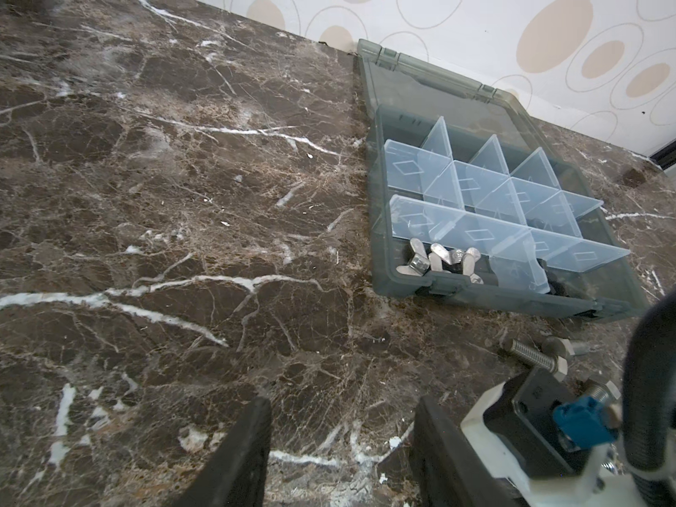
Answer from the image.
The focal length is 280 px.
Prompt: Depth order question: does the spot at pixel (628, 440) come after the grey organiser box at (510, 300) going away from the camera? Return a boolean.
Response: false

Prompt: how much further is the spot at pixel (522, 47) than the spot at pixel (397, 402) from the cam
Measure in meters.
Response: approx. 0.247 m

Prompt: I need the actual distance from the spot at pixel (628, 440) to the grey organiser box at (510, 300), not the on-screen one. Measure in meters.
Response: approx. 0.177 m

